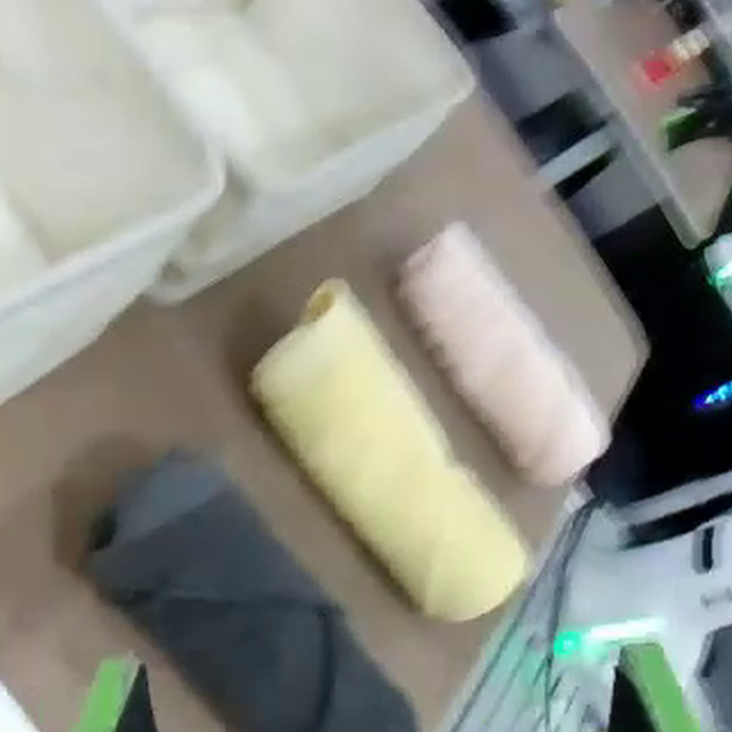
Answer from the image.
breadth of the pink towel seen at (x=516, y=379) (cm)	8.1
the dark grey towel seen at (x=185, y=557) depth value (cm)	36.3
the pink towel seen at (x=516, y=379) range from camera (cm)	62.2
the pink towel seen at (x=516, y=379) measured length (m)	0.217
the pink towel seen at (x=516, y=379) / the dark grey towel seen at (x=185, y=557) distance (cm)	33.9
